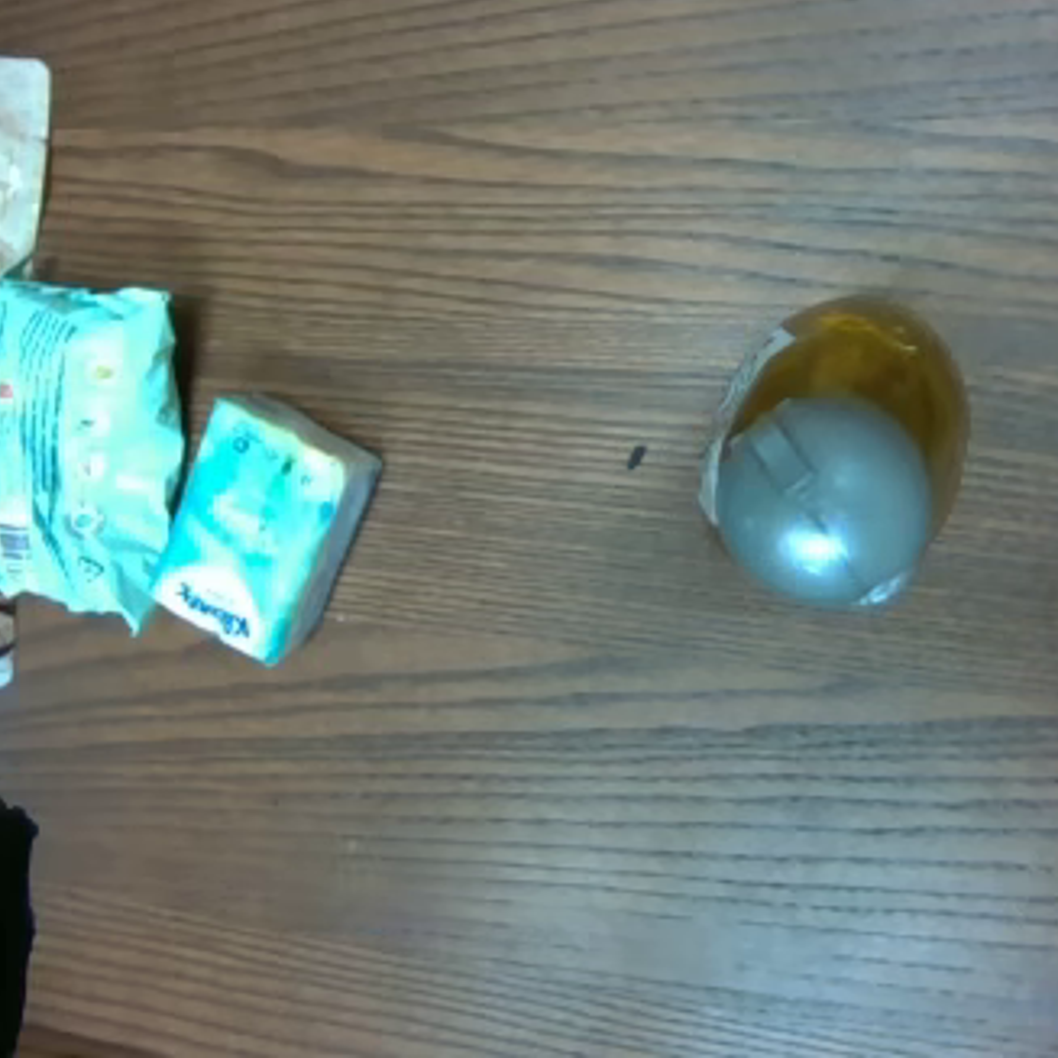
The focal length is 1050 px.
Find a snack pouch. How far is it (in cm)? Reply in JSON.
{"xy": [82, 441], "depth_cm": 34.2}
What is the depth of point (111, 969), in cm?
40.7
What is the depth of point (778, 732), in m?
0.327
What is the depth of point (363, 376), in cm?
34.4
